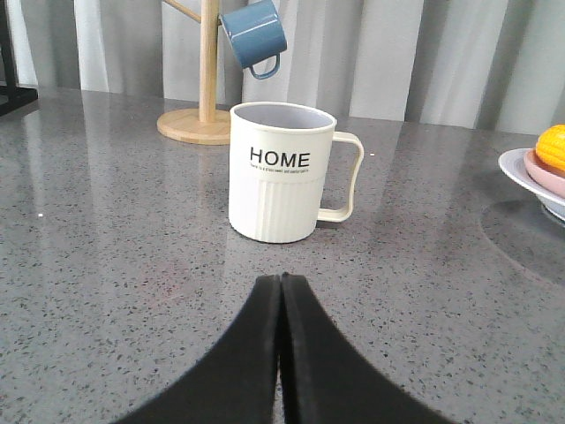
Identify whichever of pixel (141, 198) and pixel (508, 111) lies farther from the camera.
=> pixel (508, 111)
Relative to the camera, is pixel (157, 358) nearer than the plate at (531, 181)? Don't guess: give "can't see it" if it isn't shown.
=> yes
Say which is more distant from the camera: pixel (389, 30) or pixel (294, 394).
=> pixel (389, 30)
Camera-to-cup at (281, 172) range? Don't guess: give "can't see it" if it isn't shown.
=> 320 mm
